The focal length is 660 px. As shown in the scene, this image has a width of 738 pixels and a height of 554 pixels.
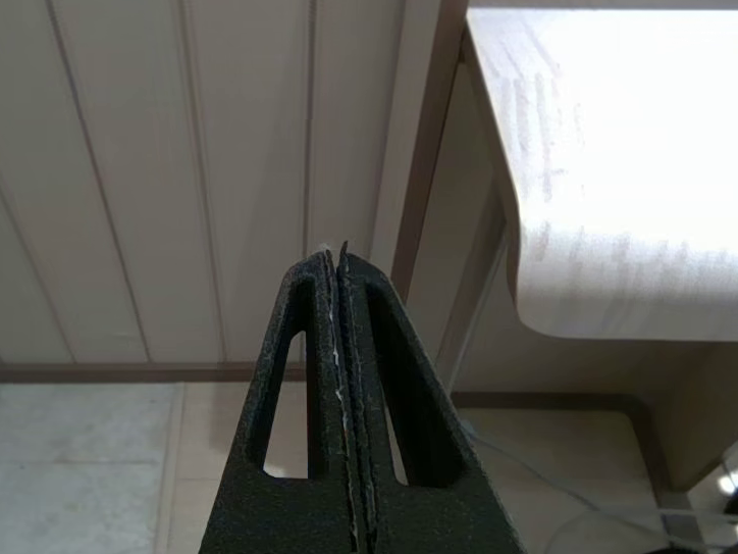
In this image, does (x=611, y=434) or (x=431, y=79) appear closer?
(x=431, y=79)

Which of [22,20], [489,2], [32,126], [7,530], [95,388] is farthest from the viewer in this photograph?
[95,388]

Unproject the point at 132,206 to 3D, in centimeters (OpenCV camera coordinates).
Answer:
(-27.5, -8.2, 75.2)

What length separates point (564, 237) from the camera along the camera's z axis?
1.058 feet

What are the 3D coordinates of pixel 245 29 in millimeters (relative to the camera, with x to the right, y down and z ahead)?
(-114, -225, 608)

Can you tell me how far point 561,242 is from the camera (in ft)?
1.057

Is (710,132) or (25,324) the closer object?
(710,132)

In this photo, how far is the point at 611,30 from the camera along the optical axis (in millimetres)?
430

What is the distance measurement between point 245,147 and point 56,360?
0.503 meters

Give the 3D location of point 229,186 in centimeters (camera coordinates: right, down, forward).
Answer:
(-15.7, -10.2, 74.2)

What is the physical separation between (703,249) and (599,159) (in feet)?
0.208

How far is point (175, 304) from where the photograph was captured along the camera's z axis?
0.888 m

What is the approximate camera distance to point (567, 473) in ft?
3.371

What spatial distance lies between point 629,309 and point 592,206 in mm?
52

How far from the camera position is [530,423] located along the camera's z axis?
1067 millimetres

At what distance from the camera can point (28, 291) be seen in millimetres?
843

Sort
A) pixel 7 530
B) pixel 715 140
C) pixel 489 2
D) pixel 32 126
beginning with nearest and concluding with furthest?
pixel 715 140, pixel 489 2, pixel 32 126, pixel 7 530

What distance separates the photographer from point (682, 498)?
1.018 m

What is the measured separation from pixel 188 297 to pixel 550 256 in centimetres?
64.7

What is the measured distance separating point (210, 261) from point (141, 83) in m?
0.260

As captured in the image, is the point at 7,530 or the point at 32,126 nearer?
the point at 32,126

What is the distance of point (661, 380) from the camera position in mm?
1075

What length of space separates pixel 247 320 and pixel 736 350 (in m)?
0.634
